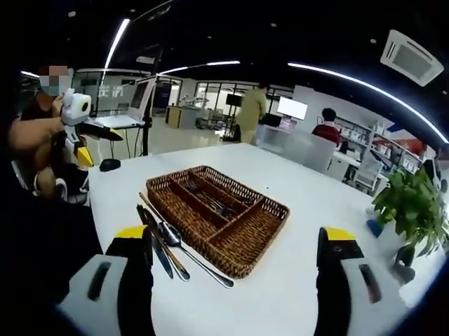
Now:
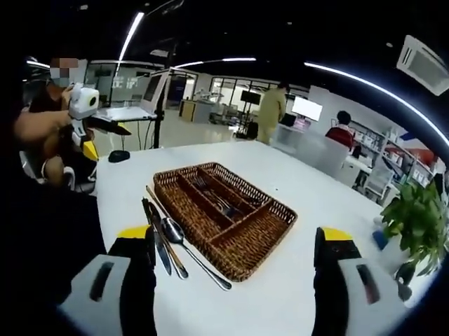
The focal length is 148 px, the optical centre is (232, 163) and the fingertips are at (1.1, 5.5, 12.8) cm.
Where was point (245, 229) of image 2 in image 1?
[239, 227]
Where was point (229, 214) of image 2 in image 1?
[223, 214]
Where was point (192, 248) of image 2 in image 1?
[190, 250]
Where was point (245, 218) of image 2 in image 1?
[239, 216]
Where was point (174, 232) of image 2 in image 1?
[171, 235]
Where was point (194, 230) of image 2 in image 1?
[191, 232]
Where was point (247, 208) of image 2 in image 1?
[240, 207]
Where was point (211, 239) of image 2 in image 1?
[208, 239]
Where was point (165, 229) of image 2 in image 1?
[162, 233]
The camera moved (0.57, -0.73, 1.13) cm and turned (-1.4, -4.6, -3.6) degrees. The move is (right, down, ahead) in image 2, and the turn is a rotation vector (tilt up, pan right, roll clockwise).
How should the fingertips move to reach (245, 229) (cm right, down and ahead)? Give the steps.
Same point in image 1: (239, 227)
Lens distortion: small
With the camera's turn undone = (239, 227) rotated by (1.4, 4.6, 3.6) degrees = (247, 224)
Parallax in y = 224 - 229 = -5 px, too small to triangulate
Depth ≈ 34.2 cm
Right of the camera ≈ 3.0 cm
Down from the camera ≈ 16.5 cm
From the fingertips = (right, down, depth) - fingertips = (3.0, 16.5, 34.2) - (1.1, 5.5, 12.8) = (1.9, 11.0, 21.4) cm
Is that point where the fingertips would close? no
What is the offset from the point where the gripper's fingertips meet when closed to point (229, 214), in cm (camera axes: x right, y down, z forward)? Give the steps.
Same point in image 1: (223, 214)
Lens distortion: small
With the camera's turn undone = (223, 214) rotated by (1.4, 4.6, 3.6) degrees = (232, 210)
Parallax in y = 210 - 214 = -4 px, too small to triangulate
Depth ≈ 37.7 cm
Right of the camera ≈ -0.9 cm
Down from the camera ≈ 13.7 cm
From the fingertips = (right, down, depth) - fingertips = (-0.9, 13.7, 37.7) - (1.1, 5.5, 12.8) = (-2.0, 8.2, 24.9) cm
Is that point where the fingertips would close? no
